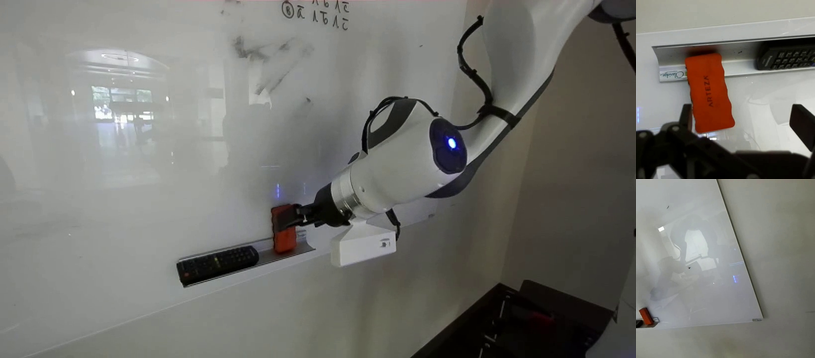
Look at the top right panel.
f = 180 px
Q1. How long is the orange duster near (711, 93)? Roughly is fine.
A1. Roughly 112 millimeters.

Q2. Exceeds 110 millimeters in width: the orange duster near (711, 93)? True or false?
A2. False.

Q3. At what distance from the camera does the ledge near (673, 57) appear? Roughly is fine.
A3. Roughly 268 millimeters.

